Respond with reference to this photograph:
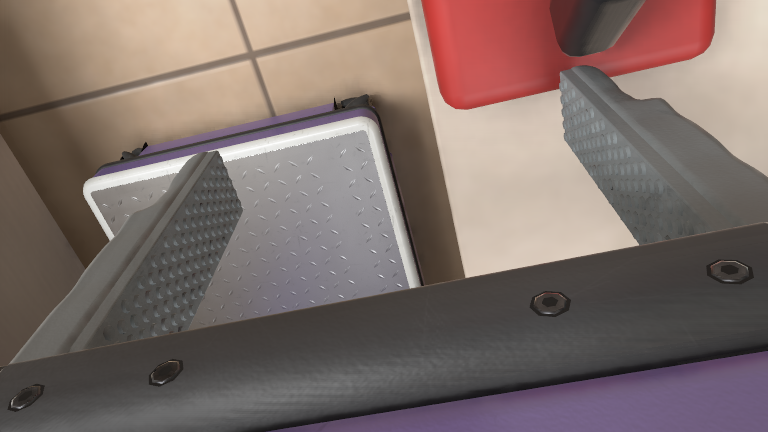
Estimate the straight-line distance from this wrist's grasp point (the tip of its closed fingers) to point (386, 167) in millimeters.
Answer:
736

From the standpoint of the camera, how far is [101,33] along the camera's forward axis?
0.994 m

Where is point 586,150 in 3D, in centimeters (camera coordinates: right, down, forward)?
(5.7, -1.8, 15.8)

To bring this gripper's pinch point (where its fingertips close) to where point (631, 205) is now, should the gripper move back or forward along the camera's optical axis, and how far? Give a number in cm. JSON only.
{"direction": "back", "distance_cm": 5.6}

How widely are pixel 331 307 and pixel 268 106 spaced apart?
102.8 cm

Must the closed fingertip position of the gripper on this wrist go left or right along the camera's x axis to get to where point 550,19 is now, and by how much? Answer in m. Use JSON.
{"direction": "right", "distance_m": 0.049}

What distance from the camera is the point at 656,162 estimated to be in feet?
0.367

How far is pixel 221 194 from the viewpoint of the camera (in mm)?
180

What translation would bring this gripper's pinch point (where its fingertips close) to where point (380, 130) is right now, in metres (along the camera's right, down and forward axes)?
(-0.008, -0.119, 0.752)

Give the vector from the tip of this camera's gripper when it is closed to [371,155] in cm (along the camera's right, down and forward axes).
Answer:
(-2.2, -7.4, 71.8)

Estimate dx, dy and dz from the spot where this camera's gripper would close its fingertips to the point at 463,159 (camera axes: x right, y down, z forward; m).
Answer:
(0.033, -0.002, 0.063)

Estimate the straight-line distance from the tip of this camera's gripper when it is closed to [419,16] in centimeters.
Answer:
6.4

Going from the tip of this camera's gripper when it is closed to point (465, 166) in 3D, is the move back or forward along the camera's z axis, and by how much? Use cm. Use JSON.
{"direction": "forward", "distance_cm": 6.5}

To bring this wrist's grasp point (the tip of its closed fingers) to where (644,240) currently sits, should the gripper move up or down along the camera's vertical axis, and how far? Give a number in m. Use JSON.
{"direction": "down", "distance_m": 0.029}

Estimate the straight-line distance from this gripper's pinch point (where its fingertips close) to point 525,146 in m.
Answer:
0.085

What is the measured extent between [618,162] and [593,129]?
17 mm

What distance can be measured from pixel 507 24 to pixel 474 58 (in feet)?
0.046

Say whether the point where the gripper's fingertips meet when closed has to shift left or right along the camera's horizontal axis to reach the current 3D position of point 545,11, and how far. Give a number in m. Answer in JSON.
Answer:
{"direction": "right", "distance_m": 0.048}

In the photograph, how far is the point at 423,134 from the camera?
1086mm

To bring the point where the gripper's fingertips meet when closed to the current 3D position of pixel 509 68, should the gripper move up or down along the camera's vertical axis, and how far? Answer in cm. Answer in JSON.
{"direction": "up", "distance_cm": 2.5}
